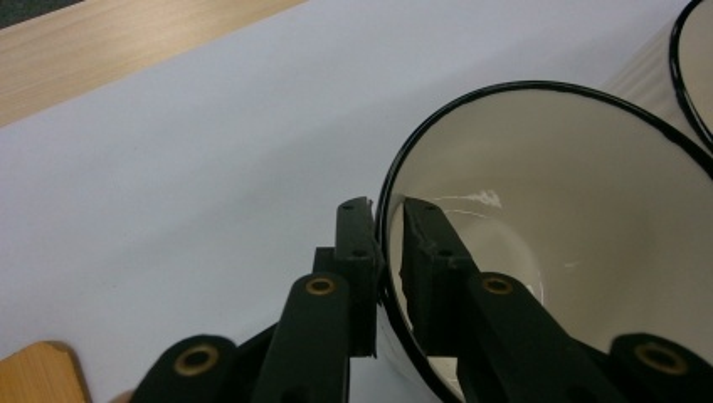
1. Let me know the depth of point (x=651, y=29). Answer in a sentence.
The estimated depth of point (x=651, y=29) from the camera is 232 millimeters.
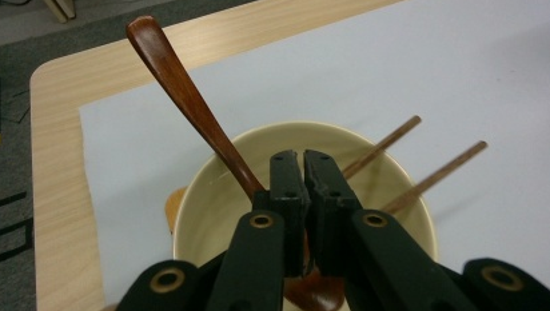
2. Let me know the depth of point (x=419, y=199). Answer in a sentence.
The estimated depth of point (x=419, y=199) from the camera is 140 millimeters.
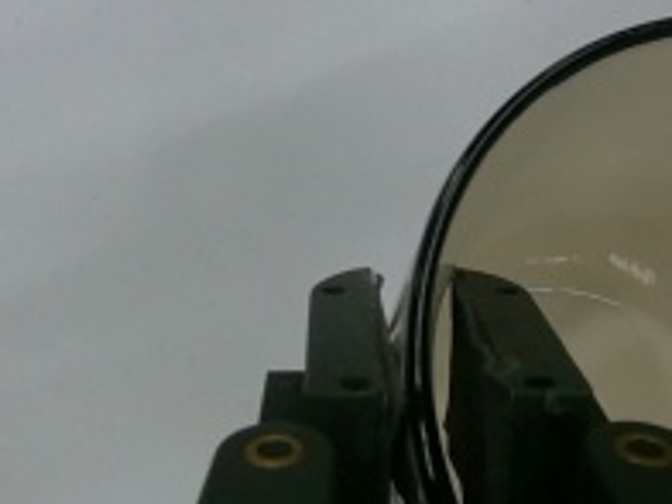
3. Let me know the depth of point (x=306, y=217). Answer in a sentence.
The estimated depth of point (x=306, y=217) from the camera is 178 millimeters.
